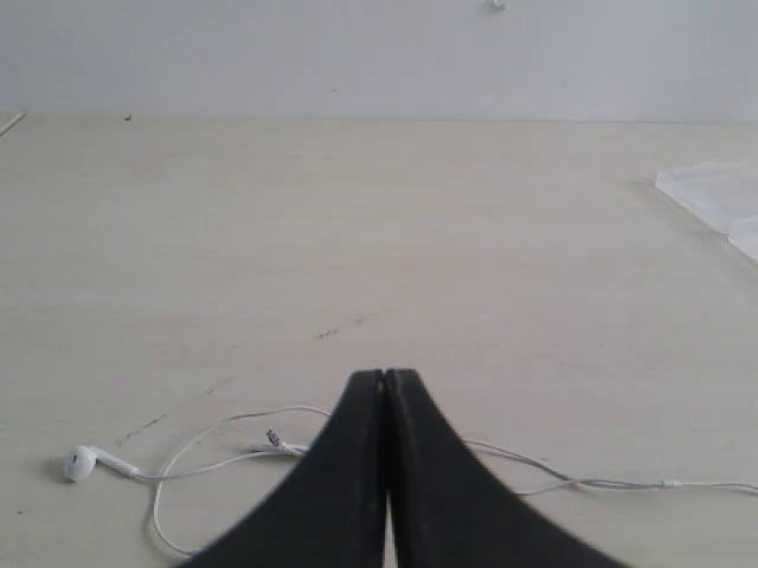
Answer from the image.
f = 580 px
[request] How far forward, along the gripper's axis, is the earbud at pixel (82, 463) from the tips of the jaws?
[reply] Still 5.5 inches.
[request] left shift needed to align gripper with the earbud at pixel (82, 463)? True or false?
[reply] True.
